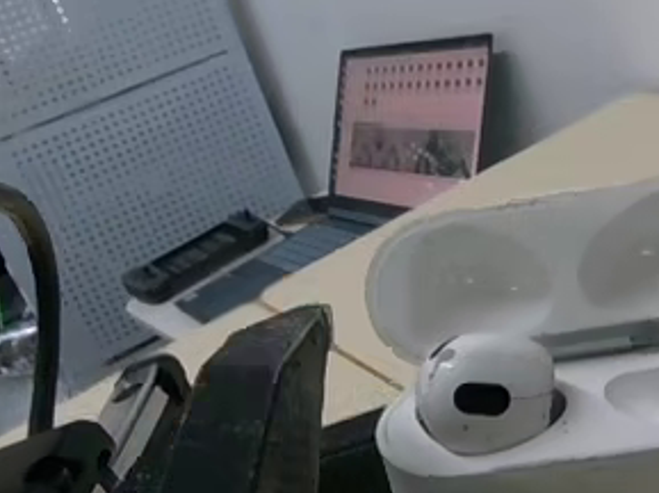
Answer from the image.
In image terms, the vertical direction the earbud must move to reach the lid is up.
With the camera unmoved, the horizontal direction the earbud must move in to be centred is left.
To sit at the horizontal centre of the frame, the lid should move left.
